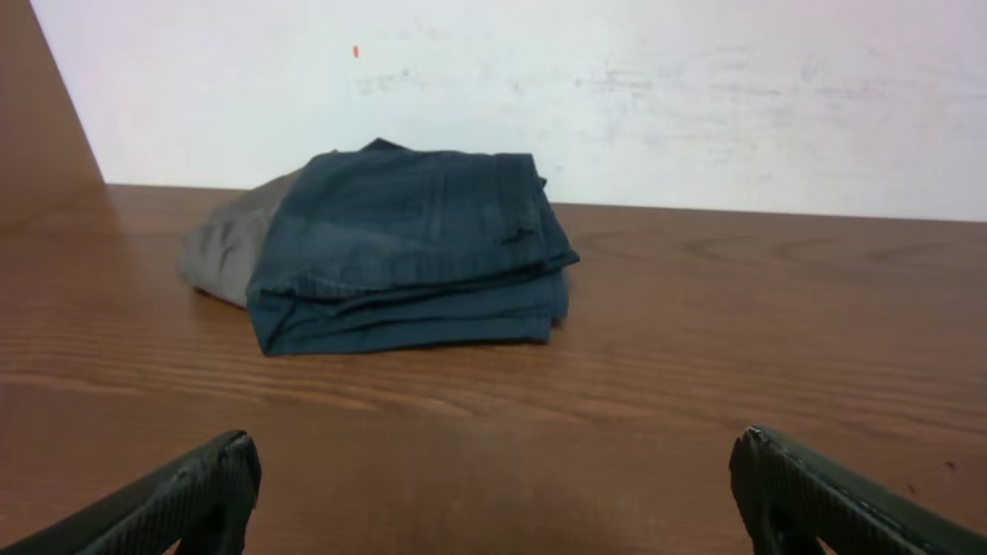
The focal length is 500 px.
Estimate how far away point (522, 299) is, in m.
0.380
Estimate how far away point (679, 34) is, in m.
0.501
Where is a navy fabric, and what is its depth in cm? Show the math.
Pixel: (417, 255)
Edges: (263, 249), (565, 237)
Apparent size = sqrt((565 - 263)^2 + (249 - 237)^2) = 302 px
Actual size: about 24.0 cm
Depth = focal length * actual size / apparent size = 500 * 24.0 / 302 = 39.7 cm
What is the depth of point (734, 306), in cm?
43.2
